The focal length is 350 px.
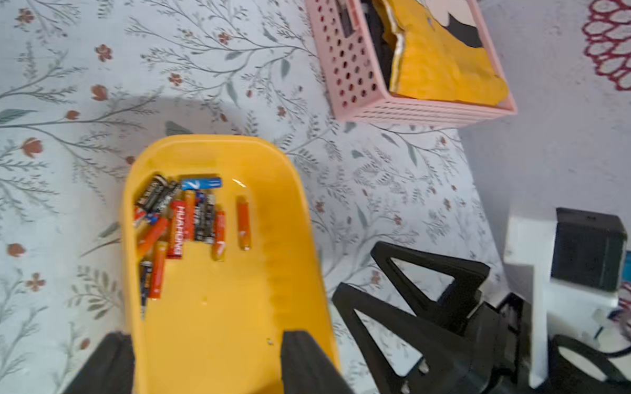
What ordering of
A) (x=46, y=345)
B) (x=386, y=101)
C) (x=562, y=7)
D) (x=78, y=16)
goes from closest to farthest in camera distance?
1. (x=46, y=345)
2. (x=78, y=16)
3. (x=386, y=101)
4. (x=562, y=7)

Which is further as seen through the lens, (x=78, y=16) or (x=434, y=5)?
(x=434, y=5)

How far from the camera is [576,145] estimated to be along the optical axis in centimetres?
66.3

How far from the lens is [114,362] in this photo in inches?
3.08

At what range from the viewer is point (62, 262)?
0.231m

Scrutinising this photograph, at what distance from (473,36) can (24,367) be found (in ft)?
2.213

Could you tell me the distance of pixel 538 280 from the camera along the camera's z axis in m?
0.231

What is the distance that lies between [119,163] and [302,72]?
26.0cm

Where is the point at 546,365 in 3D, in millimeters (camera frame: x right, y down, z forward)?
(114, 80, 239)

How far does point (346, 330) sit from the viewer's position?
40.4 centimetres

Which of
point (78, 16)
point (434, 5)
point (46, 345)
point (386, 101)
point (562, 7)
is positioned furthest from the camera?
point (562, 7)

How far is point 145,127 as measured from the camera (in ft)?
0.954

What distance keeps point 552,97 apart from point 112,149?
68.0 centimetres

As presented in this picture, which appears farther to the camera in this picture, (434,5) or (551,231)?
(434,5)

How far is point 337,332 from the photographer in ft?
1.285

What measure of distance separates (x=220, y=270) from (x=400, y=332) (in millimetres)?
152

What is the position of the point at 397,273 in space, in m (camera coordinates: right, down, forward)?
(0.062, 0.058, 0.335)

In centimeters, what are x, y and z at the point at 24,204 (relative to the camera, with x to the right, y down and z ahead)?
(-21.2, 0.8, 21.8)

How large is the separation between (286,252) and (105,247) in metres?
0.157

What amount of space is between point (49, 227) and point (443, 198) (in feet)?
1.680

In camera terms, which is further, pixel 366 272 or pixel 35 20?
pixel 366 272

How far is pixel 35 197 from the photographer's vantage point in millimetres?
223

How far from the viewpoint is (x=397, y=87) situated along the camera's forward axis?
17.46 inches
